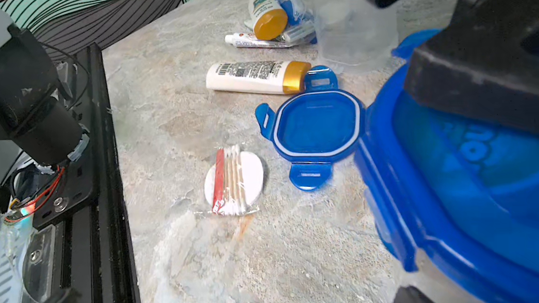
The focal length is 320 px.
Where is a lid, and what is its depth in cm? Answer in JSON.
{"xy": [313, 129], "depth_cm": 29.8}
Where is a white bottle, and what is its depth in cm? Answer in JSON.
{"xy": [275, 77], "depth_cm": 33.8}
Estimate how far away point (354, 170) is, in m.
0.260
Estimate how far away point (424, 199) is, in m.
0.087
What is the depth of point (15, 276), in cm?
30.3
